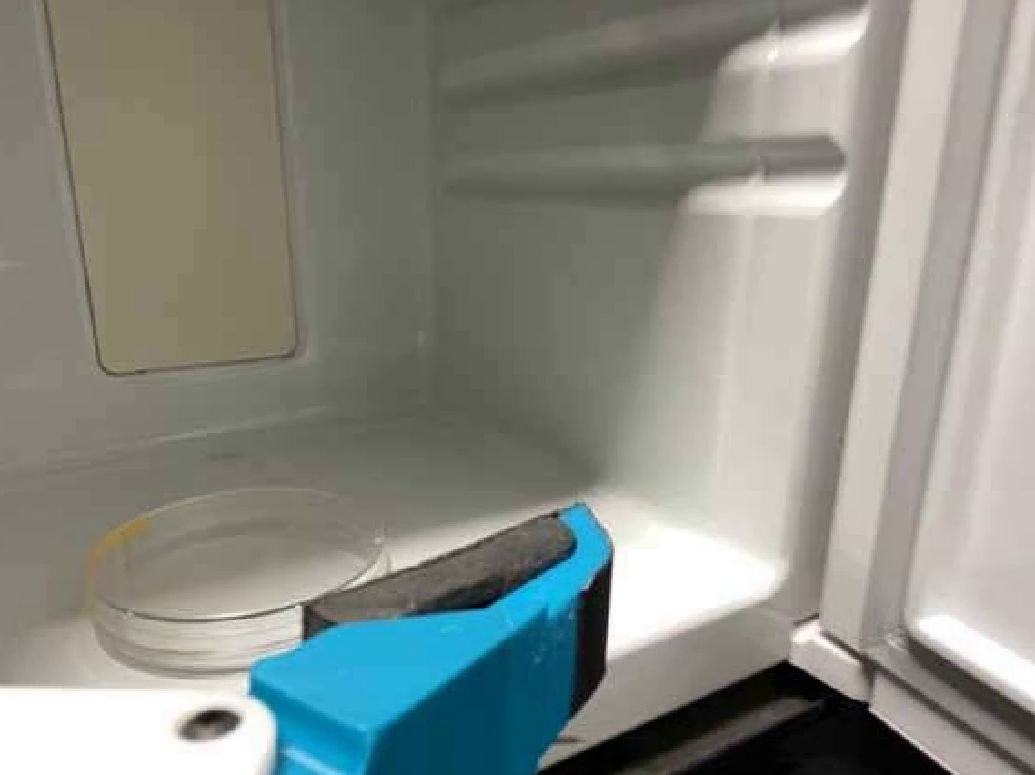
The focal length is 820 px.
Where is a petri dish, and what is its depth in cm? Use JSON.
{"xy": [202, 583], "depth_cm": 28.7}
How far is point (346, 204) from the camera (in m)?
0.457
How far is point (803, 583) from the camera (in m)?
0.297
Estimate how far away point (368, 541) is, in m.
0.293
